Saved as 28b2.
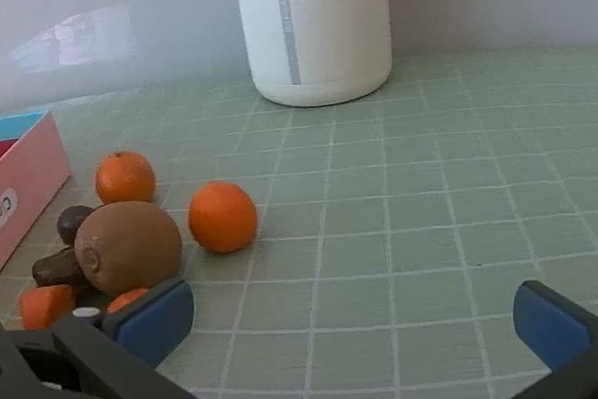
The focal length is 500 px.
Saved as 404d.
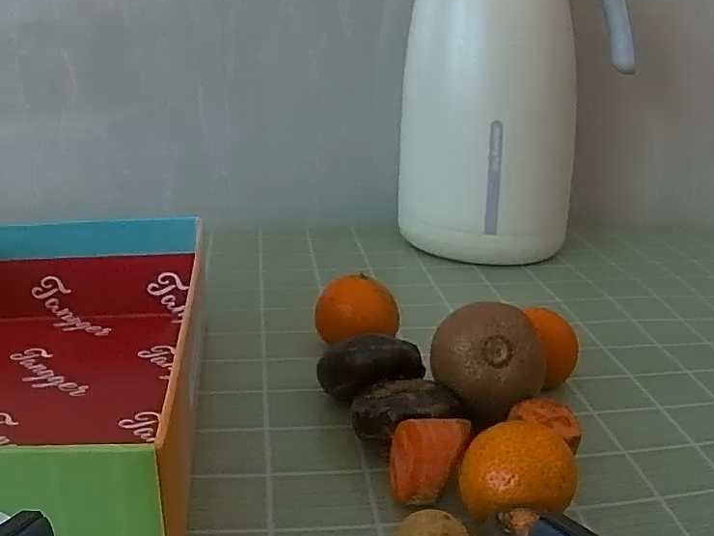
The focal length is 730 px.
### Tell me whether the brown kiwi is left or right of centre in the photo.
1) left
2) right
2) right

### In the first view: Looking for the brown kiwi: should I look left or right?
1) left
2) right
1) left

